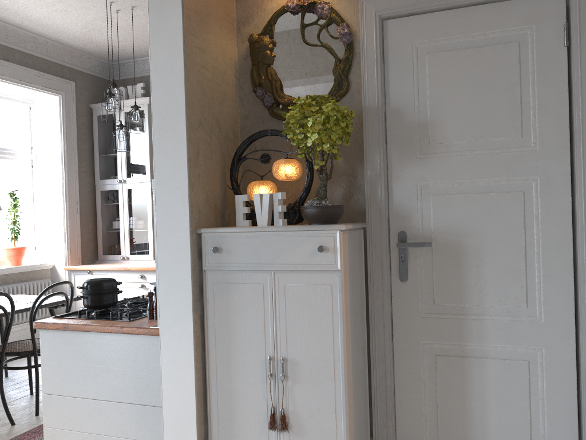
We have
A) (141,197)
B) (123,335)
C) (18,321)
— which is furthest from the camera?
(141,197)

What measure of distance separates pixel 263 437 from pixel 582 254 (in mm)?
1487

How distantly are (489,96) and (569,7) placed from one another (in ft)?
1.48

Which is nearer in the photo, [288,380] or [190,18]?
[288,380]

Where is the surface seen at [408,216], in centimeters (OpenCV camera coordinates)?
(42, -2, 227)

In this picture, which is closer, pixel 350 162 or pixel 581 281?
pixel 581 281

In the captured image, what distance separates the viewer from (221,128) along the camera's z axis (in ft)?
7.89

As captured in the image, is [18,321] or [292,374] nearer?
[292,374]

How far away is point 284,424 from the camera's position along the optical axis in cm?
204

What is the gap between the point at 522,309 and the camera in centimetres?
212

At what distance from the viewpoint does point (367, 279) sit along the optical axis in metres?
2.36

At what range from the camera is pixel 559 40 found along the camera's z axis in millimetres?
2053

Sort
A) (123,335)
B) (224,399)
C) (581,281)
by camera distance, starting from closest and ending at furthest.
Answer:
(581,281)
(224,399)
(123,335)

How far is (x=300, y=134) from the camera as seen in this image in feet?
6.96

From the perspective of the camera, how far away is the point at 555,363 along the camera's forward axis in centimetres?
208

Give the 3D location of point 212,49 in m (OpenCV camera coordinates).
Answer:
(-0.48, -0.79, 2.34)

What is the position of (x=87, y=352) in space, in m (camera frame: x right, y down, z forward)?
(-1.08, 0.63, 2.40)

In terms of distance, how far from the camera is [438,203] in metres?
2.22

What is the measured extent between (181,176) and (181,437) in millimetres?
1118

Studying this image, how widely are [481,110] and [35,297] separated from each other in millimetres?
3873

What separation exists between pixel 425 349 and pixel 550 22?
147 cm

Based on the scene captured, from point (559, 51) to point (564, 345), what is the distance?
1.20 meters

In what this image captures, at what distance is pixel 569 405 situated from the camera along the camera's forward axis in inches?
81.3
